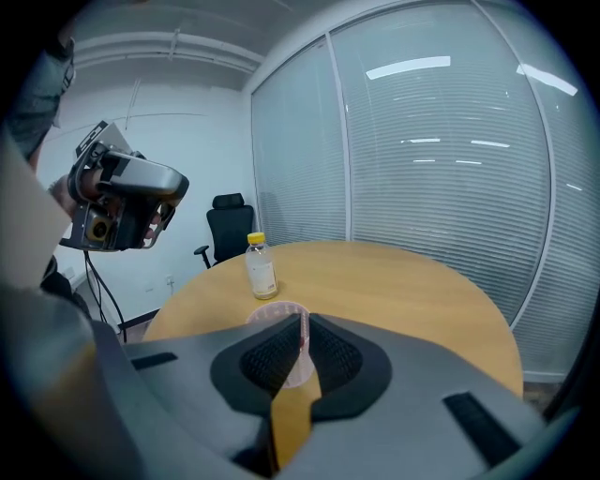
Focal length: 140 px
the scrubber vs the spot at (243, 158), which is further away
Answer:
I can't spot any scrubber.
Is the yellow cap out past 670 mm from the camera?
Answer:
No.
